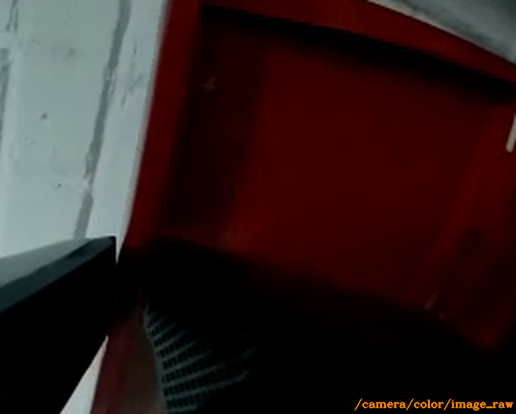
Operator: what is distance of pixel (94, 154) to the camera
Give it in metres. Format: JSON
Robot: {"result_m": 0.157}
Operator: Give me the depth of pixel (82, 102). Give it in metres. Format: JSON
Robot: {"result_m": 0.140}
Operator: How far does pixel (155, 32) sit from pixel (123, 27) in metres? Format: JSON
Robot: {"result_m": 0.018}
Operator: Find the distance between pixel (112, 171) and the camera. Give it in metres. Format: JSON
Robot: {"result_m": 0.165}
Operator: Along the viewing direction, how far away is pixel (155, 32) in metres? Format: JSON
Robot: {"result_m": 0.135}
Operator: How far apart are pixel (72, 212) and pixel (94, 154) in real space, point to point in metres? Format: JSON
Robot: {"result_m": 0.043}
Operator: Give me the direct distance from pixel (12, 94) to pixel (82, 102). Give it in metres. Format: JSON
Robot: {"result_m": 0.044}
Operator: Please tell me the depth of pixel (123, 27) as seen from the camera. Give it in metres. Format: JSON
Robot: {"result_m": 0.127}
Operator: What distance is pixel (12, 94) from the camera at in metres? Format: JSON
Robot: {"result_m": 0.123}
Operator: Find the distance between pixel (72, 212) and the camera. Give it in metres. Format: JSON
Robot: {"result_m": 0.170}
